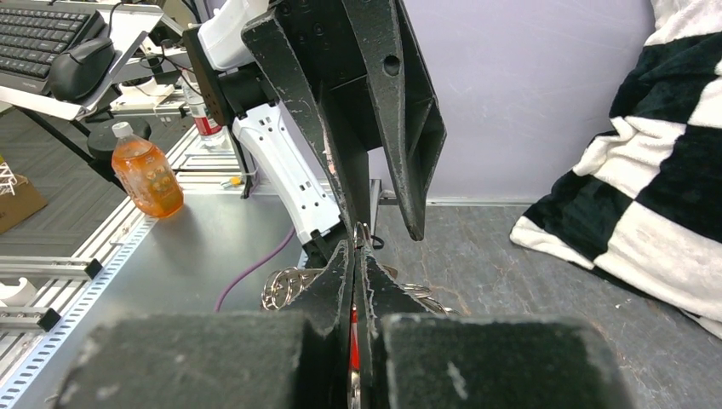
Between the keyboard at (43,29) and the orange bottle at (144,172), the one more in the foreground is the keyboard.
